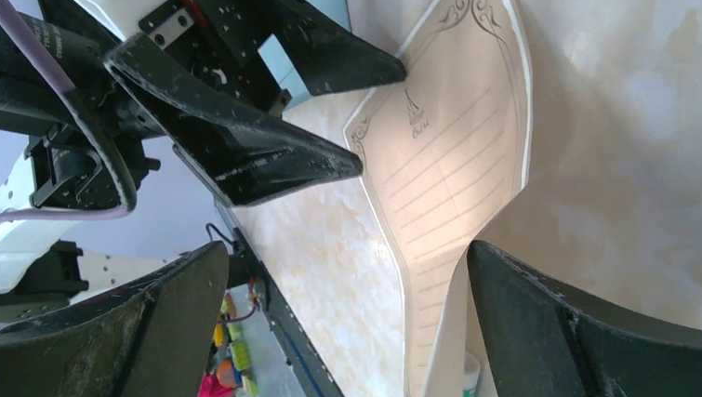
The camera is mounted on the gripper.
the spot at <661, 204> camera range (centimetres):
14
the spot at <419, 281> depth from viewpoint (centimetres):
29
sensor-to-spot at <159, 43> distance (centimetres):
21
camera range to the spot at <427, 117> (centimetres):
24
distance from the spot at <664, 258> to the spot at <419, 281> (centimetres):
16
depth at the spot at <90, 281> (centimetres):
51
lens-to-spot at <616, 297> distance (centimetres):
16
